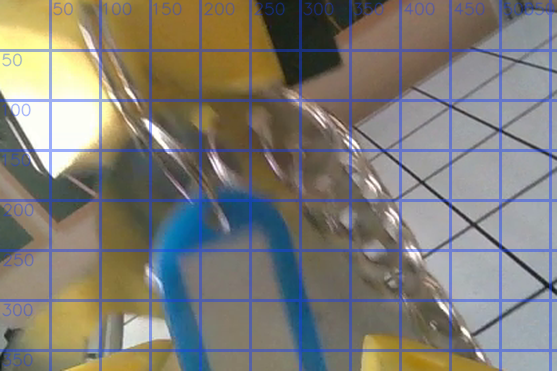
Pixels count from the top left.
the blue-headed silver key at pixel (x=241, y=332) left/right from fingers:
left: 0.2 inches
